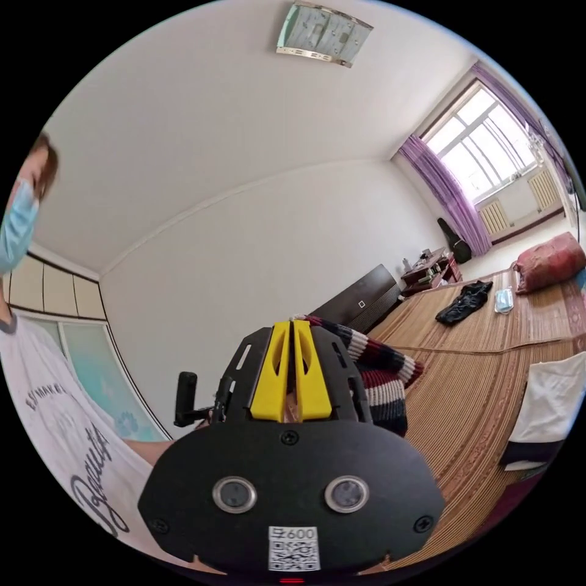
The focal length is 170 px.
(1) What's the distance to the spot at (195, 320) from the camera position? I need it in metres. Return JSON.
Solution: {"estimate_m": 1.80}
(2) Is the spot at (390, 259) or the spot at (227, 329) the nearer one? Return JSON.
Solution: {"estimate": "spot at (227, 329)"}
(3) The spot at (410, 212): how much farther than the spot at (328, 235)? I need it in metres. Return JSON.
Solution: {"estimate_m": 0.50}
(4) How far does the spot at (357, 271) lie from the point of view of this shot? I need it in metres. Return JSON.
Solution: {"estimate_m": 2.36}
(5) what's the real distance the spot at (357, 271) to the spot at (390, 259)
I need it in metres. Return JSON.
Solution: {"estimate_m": 0.74}
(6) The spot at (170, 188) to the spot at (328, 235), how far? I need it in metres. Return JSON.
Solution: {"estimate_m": 2.27}
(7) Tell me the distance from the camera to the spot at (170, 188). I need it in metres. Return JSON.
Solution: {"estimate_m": 1.54}
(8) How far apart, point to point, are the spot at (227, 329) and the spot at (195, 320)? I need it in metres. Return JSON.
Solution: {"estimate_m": 0.41}
